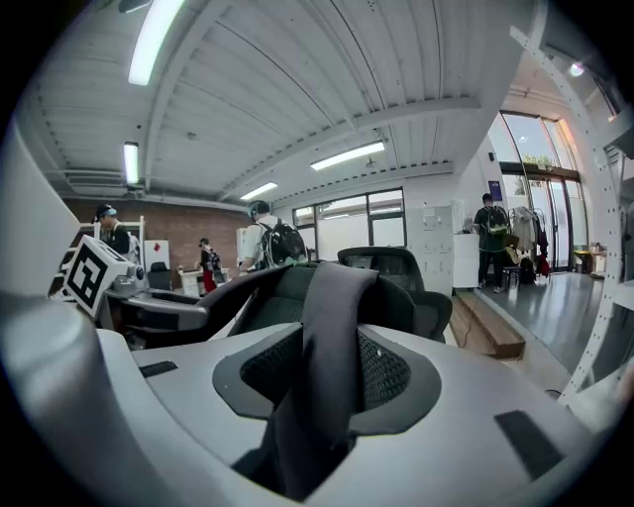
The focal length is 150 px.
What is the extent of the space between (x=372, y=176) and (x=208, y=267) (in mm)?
4567

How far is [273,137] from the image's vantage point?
1975 millimetres

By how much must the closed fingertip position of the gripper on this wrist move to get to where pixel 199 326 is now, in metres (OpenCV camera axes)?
(-0.130, 0.027, 0.022)

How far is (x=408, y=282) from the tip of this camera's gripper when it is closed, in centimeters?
45.0

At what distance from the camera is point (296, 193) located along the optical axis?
468.9 cm

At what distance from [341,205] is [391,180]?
1.592 m

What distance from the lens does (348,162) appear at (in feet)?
9.797

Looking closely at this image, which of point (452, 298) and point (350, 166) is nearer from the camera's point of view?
point (452, 298)

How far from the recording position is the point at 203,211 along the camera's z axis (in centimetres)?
356.9

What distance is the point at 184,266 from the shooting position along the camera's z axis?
122.39 inches

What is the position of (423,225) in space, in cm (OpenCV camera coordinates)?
(200.9, -56.9, 267.9)

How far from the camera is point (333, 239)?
15.184 feet

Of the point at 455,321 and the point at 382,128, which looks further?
the point at 382,128

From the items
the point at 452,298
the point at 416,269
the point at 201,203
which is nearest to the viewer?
the point at 416,269

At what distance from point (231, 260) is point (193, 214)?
5.801 feet

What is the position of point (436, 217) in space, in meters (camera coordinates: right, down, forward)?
(2.230, -0.717, 2.529)

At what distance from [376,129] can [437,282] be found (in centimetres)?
302.1

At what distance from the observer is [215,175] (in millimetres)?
2786

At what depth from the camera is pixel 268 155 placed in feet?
8.131

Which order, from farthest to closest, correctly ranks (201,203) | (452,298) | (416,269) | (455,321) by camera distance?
(201,203), (452,298), (455,321), (416,269)

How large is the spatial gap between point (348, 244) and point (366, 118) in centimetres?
322.5

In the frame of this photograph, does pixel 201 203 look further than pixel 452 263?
Yes

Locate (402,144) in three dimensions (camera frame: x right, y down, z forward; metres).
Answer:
(1.443, -2.002, 2.201)

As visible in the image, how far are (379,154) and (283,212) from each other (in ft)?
11.661

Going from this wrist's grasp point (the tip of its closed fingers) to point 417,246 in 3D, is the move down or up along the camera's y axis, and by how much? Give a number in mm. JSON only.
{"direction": "up", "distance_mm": 205}

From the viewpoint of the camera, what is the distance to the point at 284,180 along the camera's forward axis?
12.018ft

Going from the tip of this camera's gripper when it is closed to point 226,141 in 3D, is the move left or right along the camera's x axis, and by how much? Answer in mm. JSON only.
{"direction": "left", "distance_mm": 1558}
